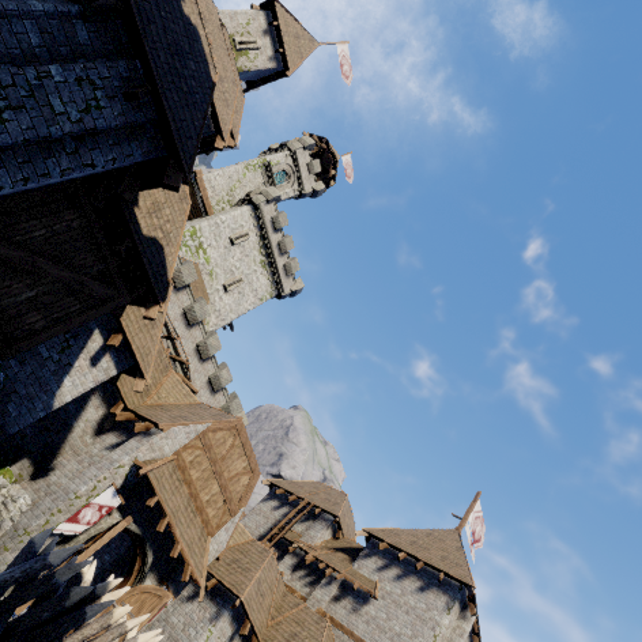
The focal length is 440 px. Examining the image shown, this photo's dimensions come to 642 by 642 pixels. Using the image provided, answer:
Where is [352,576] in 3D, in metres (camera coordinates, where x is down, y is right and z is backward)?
(14.56, 1.75, -25.29)

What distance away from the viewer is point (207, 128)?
1553cm

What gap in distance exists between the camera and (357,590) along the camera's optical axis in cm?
2480

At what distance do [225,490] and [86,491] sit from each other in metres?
5.78

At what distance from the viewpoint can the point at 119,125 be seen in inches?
288

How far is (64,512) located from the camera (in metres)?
13.2

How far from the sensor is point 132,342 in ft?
45.5

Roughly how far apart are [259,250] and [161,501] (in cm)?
3204

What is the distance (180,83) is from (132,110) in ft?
4.98

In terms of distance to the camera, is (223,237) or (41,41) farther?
(223,237)

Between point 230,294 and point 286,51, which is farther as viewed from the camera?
point 230,294

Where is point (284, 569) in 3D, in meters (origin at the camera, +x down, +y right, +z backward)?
(15.03, -2.27, -26.66)

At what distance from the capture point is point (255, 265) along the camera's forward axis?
4377 cm

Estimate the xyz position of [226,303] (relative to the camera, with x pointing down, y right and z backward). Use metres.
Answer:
(-1.69, -9.22, -41.60)

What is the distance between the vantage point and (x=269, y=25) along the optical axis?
24216 mm

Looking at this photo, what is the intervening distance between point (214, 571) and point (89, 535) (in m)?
8.34

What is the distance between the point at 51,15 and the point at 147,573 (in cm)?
1669

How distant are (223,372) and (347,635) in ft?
63.7

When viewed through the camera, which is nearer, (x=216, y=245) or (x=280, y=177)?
(x=216, y=245)

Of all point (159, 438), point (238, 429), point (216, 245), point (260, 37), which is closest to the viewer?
point (159, 438)

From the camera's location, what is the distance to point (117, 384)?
54.2 ft

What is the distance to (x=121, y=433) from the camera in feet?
54.0

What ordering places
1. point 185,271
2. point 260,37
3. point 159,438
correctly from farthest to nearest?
point 185,271 → point 260,37 → point 159,438
